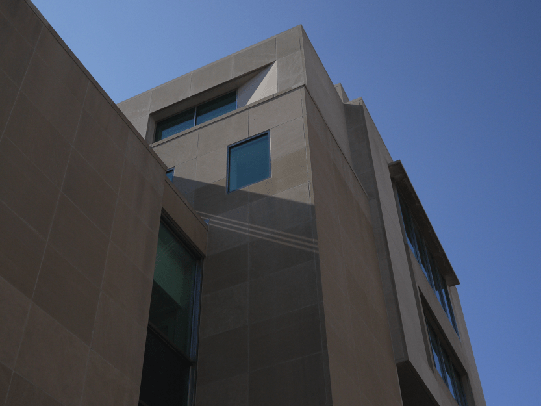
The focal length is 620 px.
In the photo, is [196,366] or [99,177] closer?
[99,177]

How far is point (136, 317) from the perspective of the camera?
38.4 ft

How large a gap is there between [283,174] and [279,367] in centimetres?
561

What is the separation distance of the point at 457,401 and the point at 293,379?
50.8ft

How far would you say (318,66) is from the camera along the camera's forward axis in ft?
76.3

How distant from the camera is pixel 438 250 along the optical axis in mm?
30351

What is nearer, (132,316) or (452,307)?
(132,316)

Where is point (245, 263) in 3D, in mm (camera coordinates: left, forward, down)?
(641, 15677, 1530)

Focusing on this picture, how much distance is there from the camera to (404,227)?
2606 centimetres

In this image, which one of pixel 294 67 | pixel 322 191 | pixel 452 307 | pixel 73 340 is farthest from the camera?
pixel 452 307

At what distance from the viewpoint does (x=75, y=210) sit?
1088 centimetres

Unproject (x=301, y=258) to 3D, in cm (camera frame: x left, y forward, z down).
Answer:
(-76, 1500, 134)

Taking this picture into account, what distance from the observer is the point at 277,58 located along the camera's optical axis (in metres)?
22.7

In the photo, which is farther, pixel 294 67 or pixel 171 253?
pixel 294 67

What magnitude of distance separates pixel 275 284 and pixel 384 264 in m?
6.68

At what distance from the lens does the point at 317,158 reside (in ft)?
57.5

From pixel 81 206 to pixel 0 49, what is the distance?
2.95 meters

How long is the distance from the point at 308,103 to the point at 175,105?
7.34 m

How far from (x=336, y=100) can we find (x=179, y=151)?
748cm

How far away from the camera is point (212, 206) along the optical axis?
17.6m

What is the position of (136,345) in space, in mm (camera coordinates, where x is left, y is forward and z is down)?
(2463, 11353, 2618)

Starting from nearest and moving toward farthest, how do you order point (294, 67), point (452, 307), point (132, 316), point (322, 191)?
point (132, 316)
point (322, 191)
point (294, 67)
point (452, 307)

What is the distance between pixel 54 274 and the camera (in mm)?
9875
